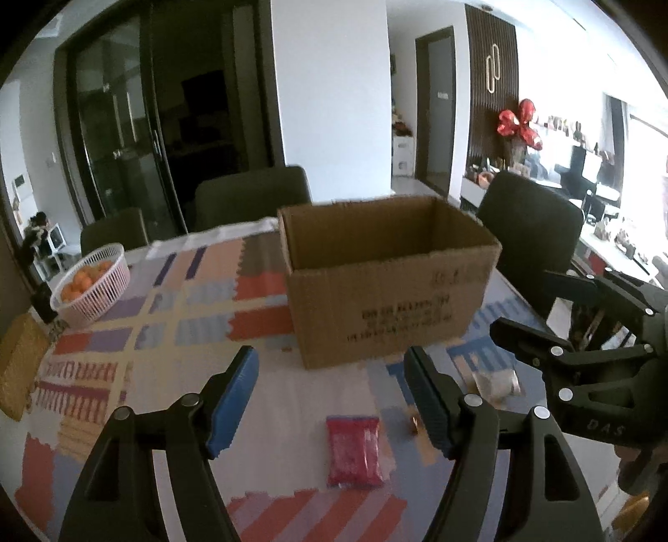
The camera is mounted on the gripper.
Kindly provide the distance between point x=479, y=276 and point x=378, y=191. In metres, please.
~1.343 meters
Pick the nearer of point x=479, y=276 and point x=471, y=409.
point x=471, y=409
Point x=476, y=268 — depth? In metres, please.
~0.244 meters
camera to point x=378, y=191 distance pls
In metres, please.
~1.470 meters
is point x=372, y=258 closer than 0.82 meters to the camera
yes
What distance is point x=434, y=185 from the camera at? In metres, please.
~3.040 meters
